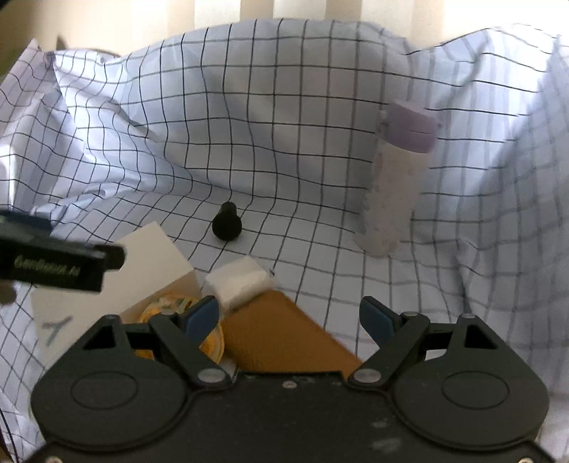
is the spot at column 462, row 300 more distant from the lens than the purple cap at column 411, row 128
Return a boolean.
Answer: True
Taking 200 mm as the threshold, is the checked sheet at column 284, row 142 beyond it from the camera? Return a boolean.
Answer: True
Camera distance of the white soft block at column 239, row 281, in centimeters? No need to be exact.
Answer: 25
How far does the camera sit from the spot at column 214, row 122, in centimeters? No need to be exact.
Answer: 34
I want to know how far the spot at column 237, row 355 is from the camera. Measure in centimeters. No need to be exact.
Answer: 20
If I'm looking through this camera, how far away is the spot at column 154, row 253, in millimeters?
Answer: 235
